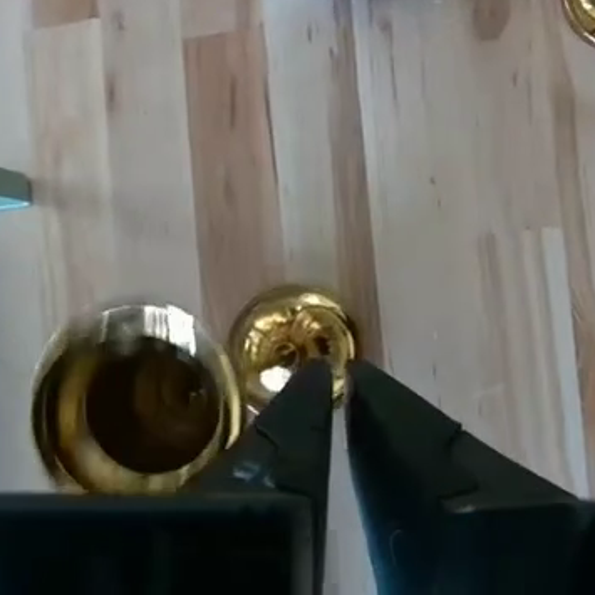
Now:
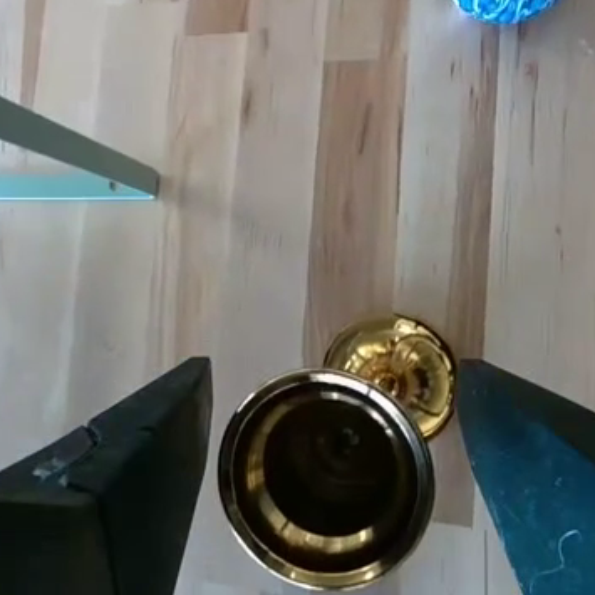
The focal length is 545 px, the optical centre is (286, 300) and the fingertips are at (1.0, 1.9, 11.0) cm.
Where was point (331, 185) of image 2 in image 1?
[207, 164]
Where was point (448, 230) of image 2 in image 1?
[328, 193]
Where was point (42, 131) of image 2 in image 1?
out of view
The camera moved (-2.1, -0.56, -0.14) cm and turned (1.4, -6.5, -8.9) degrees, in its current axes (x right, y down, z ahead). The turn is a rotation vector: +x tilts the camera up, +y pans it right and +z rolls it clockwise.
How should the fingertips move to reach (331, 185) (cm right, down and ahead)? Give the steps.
Match in image 1: (207, 164)
Lens distortion: small
With the camera's turn undone = (207, 164) rotated by (-1.4, 6.5, 8.9) degrees = (290, 173)
Parallax in x = 290 − 331 = -41 px
Pixels from centre = 290 − 286 = 4 px
Depth = (focal length × move right − pixels from centre × move ahead) ÷ parallax = (545 × (-2.1) − 4 × (-0.14)) ÷ (-41) = (-1144.5 − (-0.56)) ÷ (-41) = -1143.94 ÷ (-41) = 27.9 cm
Right of the camera = (x − centre x) × depth ÷ focal length = (331 − 286) × 27.9 ÷ 545 = 2.3 cm
Down from the camera = (y − centre y) × depth ÷ focal length = (185 − 300) × 27.9 ÷ 545 = -5.9 cm
Offset = (right, down, depth) − fingertips = (2.3, -5.9, 27.9) − (1.0, 1.9, 11.0) = (1.3, -7.8, 16.9) cm
Between the fingers? no
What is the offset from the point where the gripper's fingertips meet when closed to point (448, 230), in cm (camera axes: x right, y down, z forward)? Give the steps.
Match in image 1: (328, 193)
Lens distortion: small
With the camera's turn undone = (328, 193) rotated by (-1.4, 6.5, 8.9) degrees = (406, 218)
Parallax in x = 406 − 448 = -42 px
Pixels from centre = 406 − 286 = 120 px
Depth = (focal length × move right − pixels from centre × move ahead) ÷ parallax = (545 × (-2.1) − 120 × (-0.14)) ÷ (-42) = (-1144.5 − (-16.8)) ÷ (-42) = -1127.7 ÷ (-42) = 26.9 cm
Right of the camera = (x − centre x) × depth ÷ focal length = (448 − 286) × 26.9 ÷ 545 = 8.0 cm
Down from the camera = (y − centre y) × depth ÷ focal length = (230 − 300) × 26.9 ÷ 545 = -3.5 cm
Offset = (right, down, depth) − fingertips = (8.0, -3.5, 26.9) − (1.0, 1.9, 11.0) = (7.0, -5.4, 15.9) cm
Between the fingers? no
